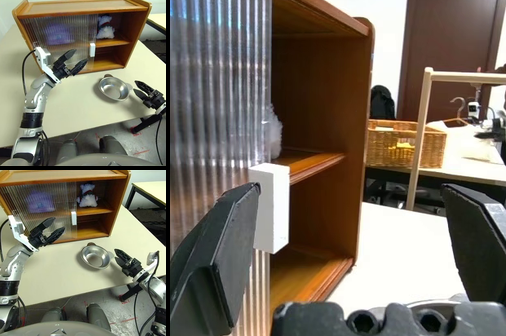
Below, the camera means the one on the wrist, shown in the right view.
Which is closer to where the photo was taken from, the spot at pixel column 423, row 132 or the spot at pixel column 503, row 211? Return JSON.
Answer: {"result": "spot at pixel column 503, row 211"}
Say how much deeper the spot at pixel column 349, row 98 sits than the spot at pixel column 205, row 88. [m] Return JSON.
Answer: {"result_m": 0.270}
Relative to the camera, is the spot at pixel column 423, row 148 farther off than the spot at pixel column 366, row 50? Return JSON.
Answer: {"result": true}
